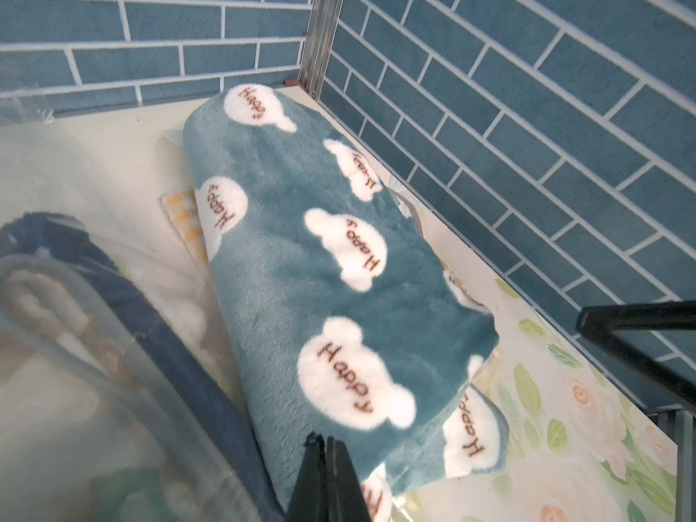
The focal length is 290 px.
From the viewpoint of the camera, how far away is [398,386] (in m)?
0.17

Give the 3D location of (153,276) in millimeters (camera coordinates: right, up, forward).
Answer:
(-168, -13, 239)

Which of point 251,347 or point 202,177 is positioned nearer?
point 251,347

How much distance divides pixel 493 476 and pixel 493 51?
42.9 cm

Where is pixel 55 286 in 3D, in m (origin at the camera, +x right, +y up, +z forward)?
(-0.164, -0.013, 0.150)

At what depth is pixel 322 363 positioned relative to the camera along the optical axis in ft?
0.53

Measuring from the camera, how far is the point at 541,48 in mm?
349

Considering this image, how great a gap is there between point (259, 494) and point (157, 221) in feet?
0.78

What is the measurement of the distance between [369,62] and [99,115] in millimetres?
376

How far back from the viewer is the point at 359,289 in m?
0.20

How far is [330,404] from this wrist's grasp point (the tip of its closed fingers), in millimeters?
62

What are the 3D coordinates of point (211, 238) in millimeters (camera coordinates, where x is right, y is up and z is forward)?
(-102, 15, 209)

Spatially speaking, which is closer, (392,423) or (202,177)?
(392,423)

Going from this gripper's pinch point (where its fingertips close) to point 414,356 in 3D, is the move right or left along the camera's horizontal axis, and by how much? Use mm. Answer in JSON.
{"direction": "right", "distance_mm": 49}

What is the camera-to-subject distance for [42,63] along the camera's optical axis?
0.913 ft

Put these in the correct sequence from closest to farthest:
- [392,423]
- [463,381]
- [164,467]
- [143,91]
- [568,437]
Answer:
[164,467] → [392,423] → [463,381] → [568,437] → [143,91]

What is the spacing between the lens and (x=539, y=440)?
0.981 ft

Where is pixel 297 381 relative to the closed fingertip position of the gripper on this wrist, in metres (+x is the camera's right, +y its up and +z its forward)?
(-0.021, -0.007, 0.064)

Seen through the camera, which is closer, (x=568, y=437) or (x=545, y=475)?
(x=545, y=475)

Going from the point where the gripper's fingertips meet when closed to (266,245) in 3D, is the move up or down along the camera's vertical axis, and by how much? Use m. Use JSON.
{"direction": "up", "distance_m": 0.065}

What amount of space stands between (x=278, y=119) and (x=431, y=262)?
17.7 centimetres

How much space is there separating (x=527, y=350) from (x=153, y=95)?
1.817 ft

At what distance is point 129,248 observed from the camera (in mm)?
245

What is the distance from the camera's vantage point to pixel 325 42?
49.5 cm

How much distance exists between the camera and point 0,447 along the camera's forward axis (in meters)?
0.10

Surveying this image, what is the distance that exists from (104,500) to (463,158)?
1.599 feet

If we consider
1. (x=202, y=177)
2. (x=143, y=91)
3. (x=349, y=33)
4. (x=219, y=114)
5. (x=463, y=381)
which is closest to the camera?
(x=463, y=381)
